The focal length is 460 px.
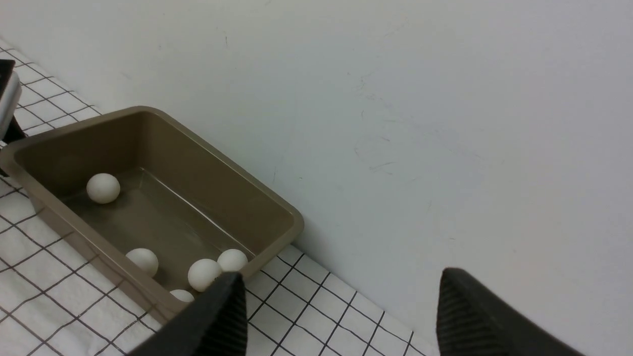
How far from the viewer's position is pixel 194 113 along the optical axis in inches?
27.24

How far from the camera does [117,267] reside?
46.3 cm

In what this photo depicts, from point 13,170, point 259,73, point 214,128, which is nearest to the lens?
point 13,170

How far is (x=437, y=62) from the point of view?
0.492 m

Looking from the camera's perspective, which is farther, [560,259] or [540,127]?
[560,259]

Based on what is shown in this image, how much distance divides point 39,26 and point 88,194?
0.345 m

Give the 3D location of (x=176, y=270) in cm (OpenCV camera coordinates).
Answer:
(-17.8, 11.8, 58.7)

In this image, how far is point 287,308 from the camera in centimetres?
60.7

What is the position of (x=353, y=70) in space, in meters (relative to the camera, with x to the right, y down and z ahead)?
(0.044, -0.127, 0.541)

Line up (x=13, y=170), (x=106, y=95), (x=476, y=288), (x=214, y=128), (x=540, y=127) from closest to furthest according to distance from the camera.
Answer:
(x=476, y=288) → (x=540, y=127) → (x=13, y=170) → (x=214, y=128) → (x=106, y=95)

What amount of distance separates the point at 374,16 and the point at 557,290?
1.242 feet

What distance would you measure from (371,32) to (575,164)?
0.257 m

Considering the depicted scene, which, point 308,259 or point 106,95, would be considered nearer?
point 308,259

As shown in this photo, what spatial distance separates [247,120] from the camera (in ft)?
2.128

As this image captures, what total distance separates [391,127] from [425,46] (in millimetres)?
102

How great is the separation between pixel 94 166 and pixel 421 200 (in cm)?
43.5

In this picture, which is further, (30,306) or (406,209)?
(406,209)

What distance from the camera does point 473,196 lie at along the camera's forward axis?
0.533m

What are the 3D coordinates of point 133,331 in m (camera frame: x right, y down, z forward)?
(-0.201, 0.169, 0.510)

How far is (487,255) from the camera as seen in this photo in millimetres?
554

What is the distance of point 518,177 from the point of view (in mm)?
499

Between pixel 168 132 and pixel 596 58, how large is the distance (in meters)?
0.532

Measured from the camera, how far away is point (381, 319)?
0.649 meters
